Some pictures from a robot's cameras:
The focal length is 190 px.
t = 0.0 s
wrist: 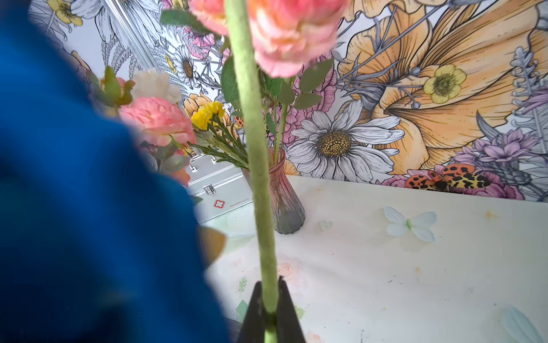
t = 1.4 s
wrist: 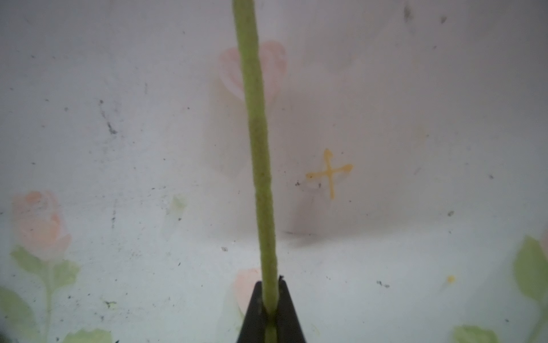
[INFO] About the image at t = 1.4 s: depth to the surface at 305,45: 0.103m
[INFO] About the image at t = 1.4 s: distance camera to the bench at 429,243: 0.114m
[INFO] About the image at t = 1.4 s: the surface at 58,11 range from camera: 0.113m
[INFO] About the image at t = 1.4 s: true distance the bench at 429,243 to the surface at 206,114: 0.151m
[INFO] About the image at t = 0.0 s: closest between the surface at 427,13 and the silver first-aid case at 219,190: the surface at 427,13
